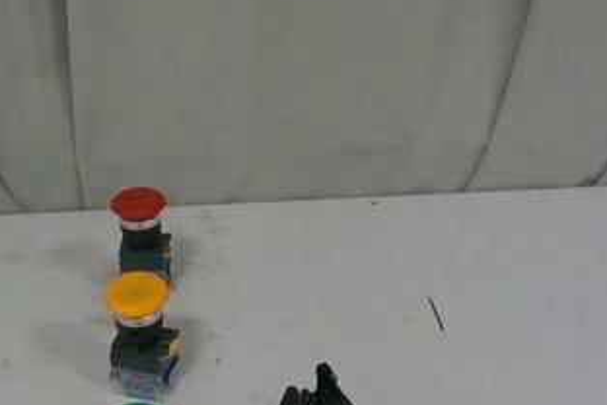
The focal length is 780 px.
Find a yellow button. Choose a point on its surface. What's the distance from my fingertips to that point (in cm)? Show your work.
Where the fingertips would meet: pixel (278, 401), depth ≈ 10.0 cm
Yellow button: pixel (135, 294), depth ≈ 44.8 cm
Forward = object depth − fingertip depth = 44.8 − 10.0 = 34.8 cm
Right of the fingertips ≈ -5.6 cm
Down from the fingertips ≈ 1.6 cm
Total distance = √(forward² + right² + down²) = √(34.8² + (-5.6)² + 1.6²) = 35.3 cm
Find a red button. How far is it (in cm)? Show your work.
Position in the image: (141, 203)
Opposite edges: (111, 205), (164, 205)
Size in pixels = 164 − 111 = 53 px
Actual size ≈ 3.6 cm
Depth = focal length × actual size ÷ size in pixels = 780 × 3.6 ÷ 53 = 53.0 cm
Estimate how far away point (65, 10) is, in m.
0.557
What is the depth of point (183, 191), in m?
0.664
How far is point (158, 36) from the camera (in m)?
0.565
